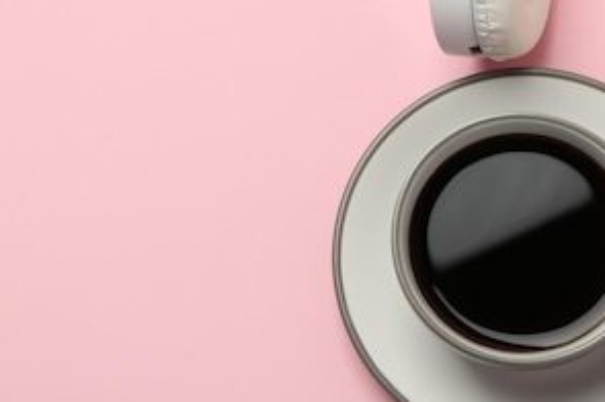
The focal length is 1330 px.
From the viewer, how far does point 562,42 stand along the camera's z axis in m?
0.83

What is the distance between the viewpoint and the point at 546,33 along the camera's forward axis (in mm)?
828

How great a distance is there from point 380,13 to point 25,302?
0.30m

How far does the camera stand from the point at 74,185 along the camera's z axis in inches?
34.8

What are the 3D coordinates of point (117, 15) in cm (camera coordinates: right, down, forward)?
(-12, -12, 88)

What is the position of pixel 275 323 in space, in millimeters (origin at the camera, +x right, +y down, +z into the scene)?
(-17, 79, 854)

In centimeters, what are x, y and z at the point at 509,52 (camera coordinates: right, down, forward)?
(12, -8, 76)

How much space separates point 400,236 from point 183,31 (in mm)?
230

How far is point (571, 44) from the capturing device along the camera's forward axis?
0.83 meters

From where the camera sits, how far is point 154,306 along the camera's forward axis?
871 millimetres

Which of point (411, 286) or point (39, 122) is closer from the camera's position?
point (411, 286)

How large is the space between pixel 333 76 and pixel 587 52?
0.16m

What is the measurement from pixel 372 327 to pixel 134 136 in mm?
206

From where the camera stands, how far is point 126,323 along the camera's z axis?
2.87ft

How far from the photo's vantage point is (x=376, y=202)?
81 cm

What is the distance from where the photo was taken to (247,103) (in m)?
0.87

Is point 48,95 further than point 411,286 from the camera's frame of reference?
Yes

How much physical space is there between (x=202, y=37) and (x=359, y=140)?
0.13 m

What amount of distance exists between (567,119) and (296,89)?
0.18 metres

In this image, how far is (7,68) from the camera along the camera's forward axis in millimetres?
895
